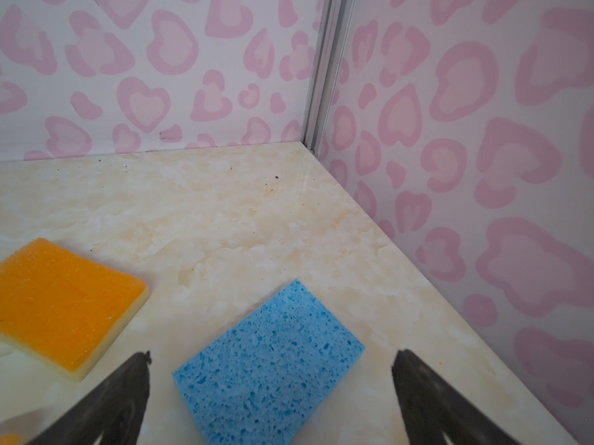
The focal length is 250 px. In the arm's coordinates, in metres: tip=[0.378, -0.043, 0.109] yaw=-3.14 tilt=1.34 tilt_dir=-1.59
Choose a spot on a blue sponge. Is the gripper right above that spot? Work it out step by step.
Blue sponge: at (259, 379)
Spot straight below the gripper: (258, 430)
Gap right in the image ≈ 0.000 m
Gap up in the image ≈ 0.026 m
Image right, in the arm's axes = (cos(yaw), sin(yaw)) = (cos(-3.14), sin(-3.14)) = (-1.000, -0.002)
Image up, in the arm's axes = (-sin(yaw), cos(yaw)) = (0.002, -1.000)
Move = gap right × image right + gap up × image up = 0.000 × (-1.000, -0.002) + 0.026 × (0.002, -1.000) = (0.000, -0.026) m
New position = tip + move = (0.378, -0.043) + (0.000, -0.026) = (0.378, -0.069) m
Distance to move = √(0.000² + (-0.026)²) = 0.026 m
Lined up (within 0.02 m)? 0.026 ≥ 0.02, so no
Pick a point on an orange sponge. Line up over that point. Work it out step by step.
Orange sponge: at (54, 302)
Spot straight below the gripper: (258, 430)
Gap right in the image ≈ -0.153 m
Gap up in the image ≈ 0.068 m
Image right, in the arm's axes = (cos(yaw), sin(yaw)) = (cos(-3.14), sin(-3.14)) = (-1.000, -0.002)
Image up, in the arm's axes = (-sin(yaw), cos(yaw)) = (0.002, -1.000)
Move = gap right × image right + gap up × image up = -0.153 × (-1.000, -0.002) + 0.068 × (0.002, -1.000) = (0.153, -0.068) m
New position = tip + move = (0.378, -0.043) + (0.153, -0.068) = (0.531, -0.111) m
Distance to move = √(0.153² + (-0.068)²) = 0.167 m
Lined up to begin with (within 0.02 m)? 0.167 ≥ 0.02, so no
